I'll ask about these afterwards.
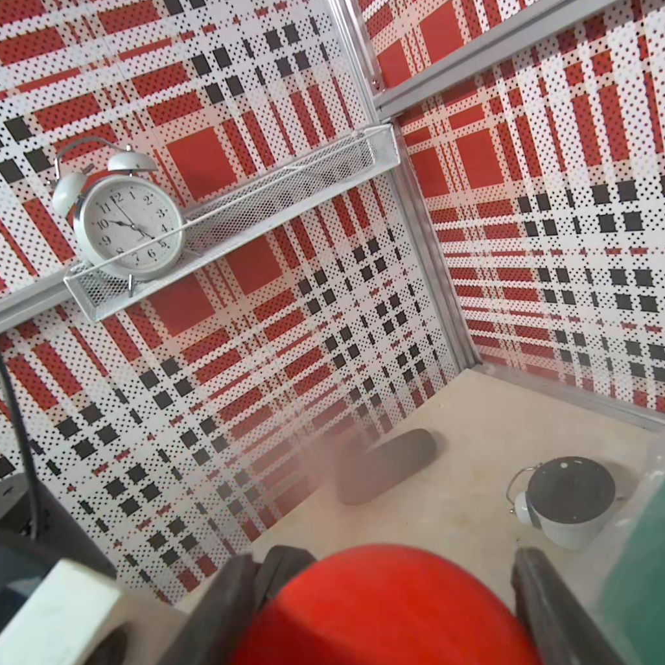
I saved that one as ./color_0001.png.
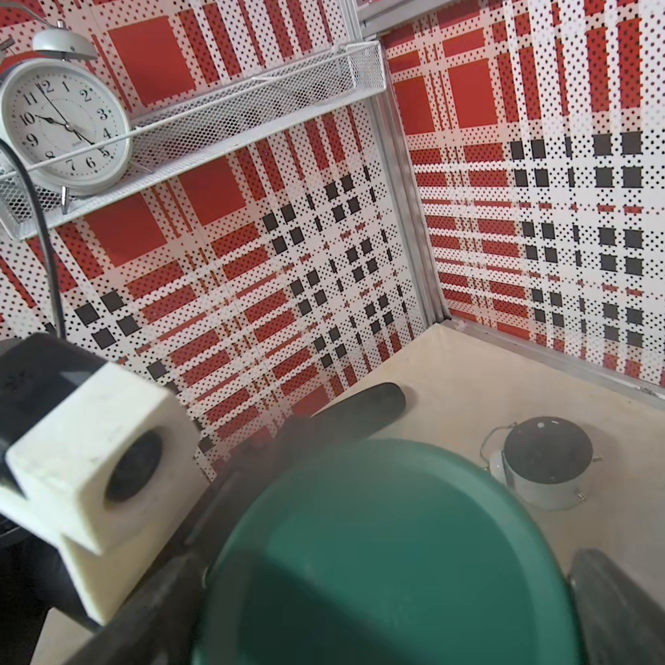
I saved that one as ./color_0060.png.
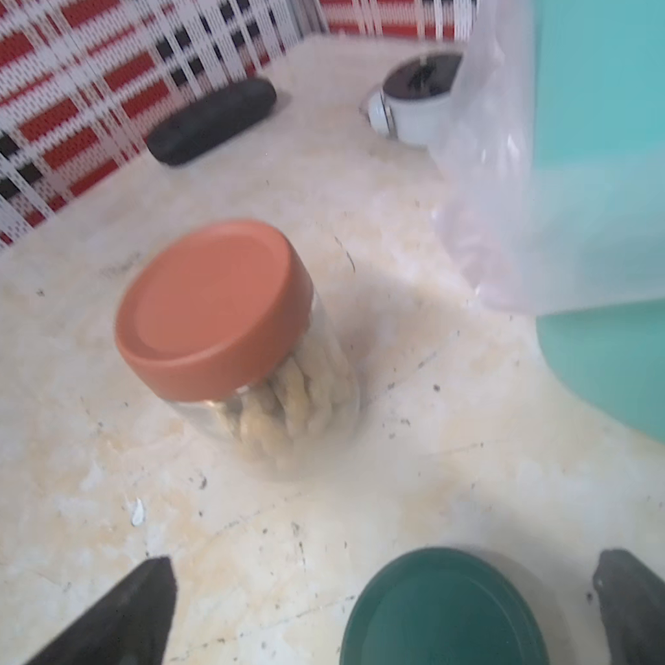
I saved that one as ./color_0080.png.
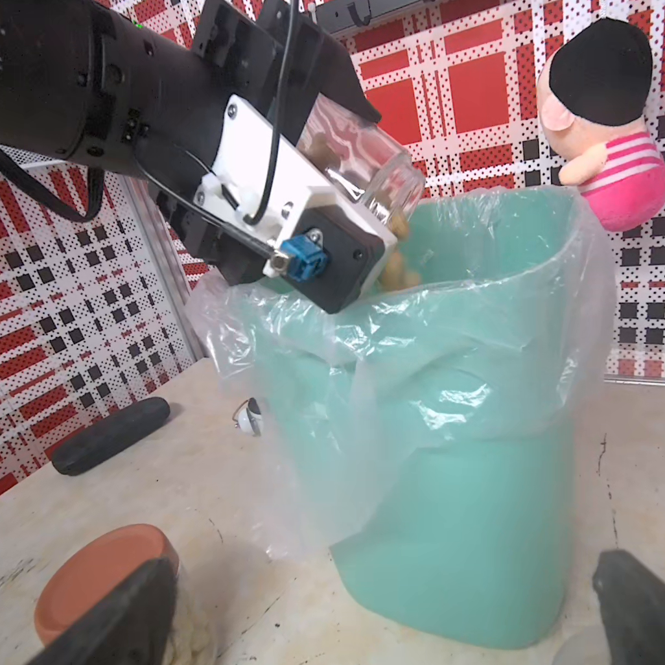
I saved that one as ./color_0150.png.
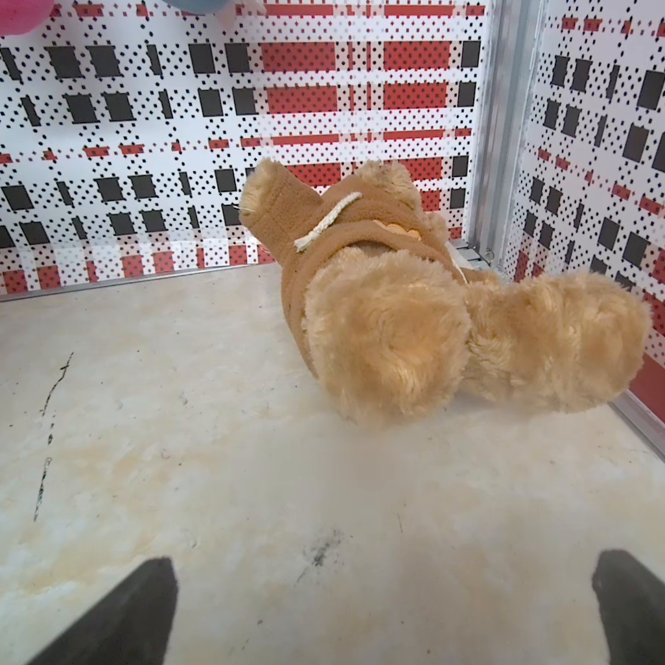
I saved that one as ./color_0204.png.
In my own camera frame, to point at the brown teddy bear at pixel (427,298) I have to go up.
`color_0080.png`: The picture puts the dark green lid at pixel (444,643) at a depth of 17.2cm.
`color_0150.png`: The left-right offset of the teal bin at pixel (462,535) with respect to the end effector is 4.6cm to the right.
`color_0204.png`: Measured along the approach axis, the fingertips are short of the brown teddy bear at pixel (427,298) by 9.2cm.
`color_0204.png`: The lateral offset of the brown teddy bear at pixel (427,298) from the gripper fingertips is 1.6cm to the right.
